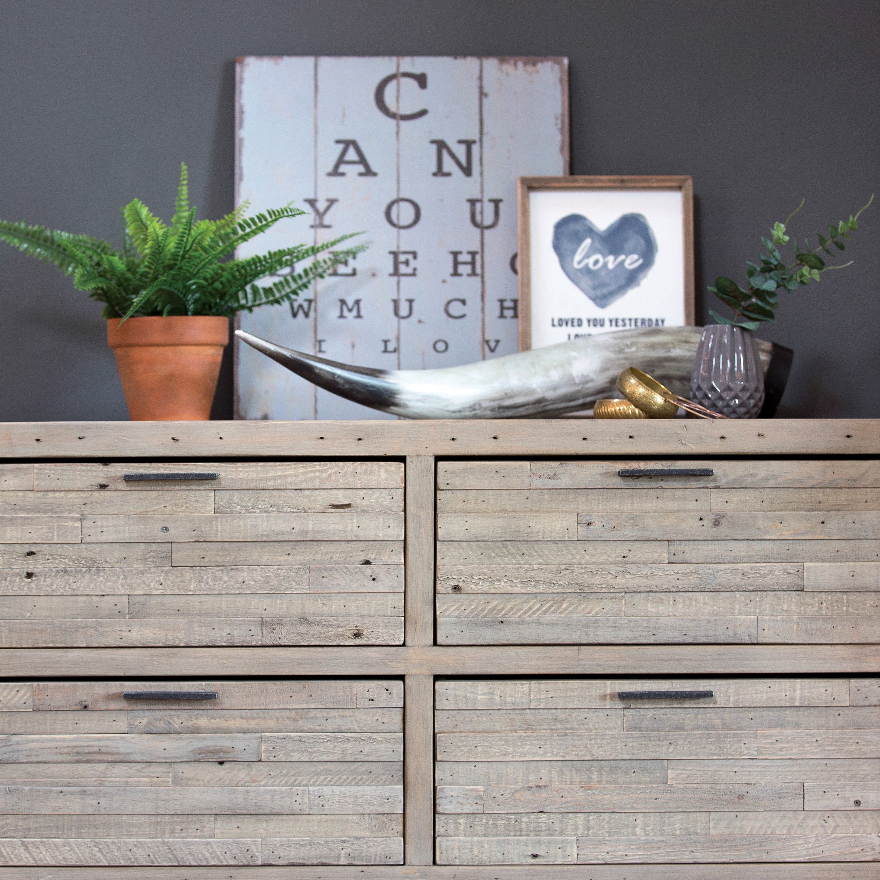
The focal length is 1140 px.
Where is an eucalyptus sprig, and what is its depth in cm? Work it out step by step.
Position in the image: (780, 273)
Edge pixels: (716, 320), (873, 199)
Size in pixels = sqrt((873 - 716)^2 + (320 - 199)^2) = 198 px
Physical size ≈ 22.9 cm
Distance from the camera = focal length * physical size / size in pixels = 1140 * 22.9 / 198 = 131.8 cm
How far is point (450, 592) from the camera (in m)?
1.222
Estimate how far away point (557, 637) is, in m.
1.222
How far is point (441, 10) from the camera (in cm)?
149.1
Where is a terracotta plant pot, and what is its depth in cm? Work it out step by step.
Position in the image: (169, 364)
Edge pixels: (119, 370), (222, 358)
Size in pixels = sqrt((222 - 119)^2 + (370 - 358)^2) = 104 px
Physical size ≈ 12.2 cm
Distance from the camera = focal length * physical size / size in pixels = 1140 * 12.2 / 104 = 133.7 cm
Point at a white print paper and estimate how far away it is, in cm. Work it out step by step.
Position in the image: (605, 261)
Edge pixels: (531, 291), (682, 231)
Size in pixels = sqrt((682 - 531)^2 + (291 - 231)^2) = 162 px
Physical size ≈ 21.1 cm
Distance from the camera = focal length * physical size / size in pixels = 1140 * 21.1 / 162 = 148.5 cm
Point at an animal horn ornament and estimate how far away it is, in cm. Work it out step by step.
Position in the image: (508, 376)
Edge pixels: (244, 341), (767, 358)
Size in pixels = sqrt((767 - 244)^2 + (358 - 341)^2) = 523 px
Physical size ≈ 61.1 cm
Distance from the camera = focal length * physical size / size in pixels = 1140 * 61.1 / 523 = 133.2 cm
